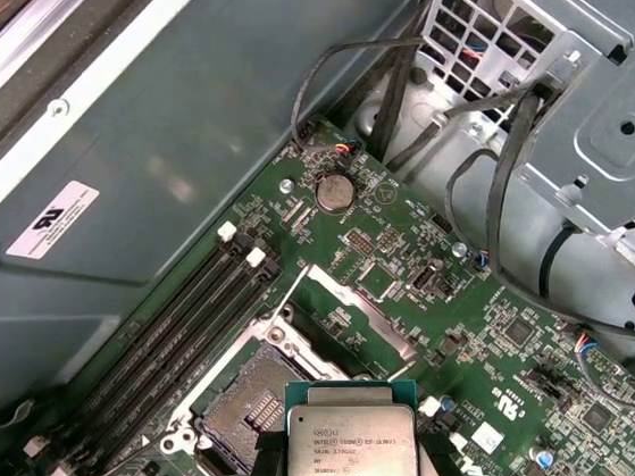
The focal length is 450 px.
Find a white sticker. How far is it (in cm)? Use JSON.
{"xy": [56, 219], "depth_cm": 14.1}
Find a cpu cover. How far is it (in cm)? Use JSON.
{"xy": [361, 310], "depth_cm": 24.2}
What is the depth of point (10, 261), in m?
0.138
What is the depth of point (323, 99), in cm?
25.3
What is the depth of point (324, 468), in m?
0.142
